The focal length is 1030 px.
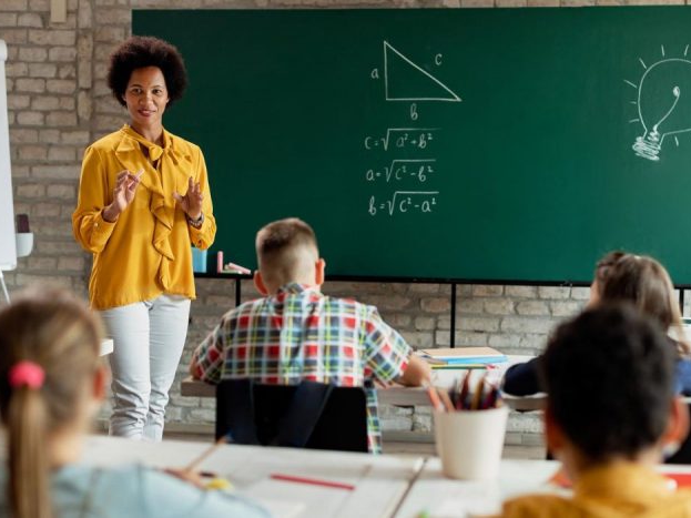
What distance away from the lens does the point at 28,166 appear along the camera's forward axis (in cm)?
580

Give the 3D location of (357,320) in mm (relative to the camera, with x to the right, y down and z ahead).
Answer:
(30, 152, 2557)

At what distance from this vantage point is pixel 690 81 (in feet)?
16.5

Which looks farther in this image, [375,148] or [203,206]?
[375,148]

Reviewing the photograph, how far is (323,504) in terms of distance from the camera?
1.76 metres

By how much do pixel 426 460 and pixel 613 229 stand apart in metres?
3.30

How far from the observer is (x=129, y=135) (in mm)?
3922

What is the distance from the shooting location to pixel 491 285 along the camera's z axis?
5405 millimetres

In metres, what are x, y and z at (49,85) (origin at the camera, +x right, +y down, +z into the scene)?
(-1.64, -0.96, 5.74)

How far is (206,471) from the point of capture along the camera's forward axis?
77.6 inches

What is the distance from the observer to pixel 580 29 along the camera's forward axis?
201 inches

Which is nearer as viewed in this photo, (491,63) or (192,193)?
(192,193)

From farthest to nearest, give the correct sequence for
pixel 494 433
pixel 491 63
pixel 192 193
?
pixel 491 63
pixel 192 193
pixel 494 433

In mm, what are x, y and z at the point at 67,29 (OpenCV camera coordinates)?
(-1533, -1265, 5710)

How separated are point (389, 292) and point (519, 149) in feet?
3.42

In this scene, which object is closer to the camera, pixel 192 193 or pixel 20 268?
pixel 192 193

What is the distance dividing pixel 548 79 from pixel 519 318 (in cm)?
128

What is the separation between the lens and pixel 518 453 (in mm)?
5284

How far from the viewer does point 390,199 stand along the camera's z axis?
5253 mm

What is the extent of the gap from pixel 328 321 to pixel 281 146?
2.90 meters

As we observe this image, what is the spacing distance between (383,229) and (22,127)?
2.14 meters

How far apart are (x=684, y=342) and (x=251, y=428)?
3.83 feet

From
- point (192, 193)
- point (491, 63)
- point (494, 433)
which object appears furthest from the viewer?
point (491, 63)
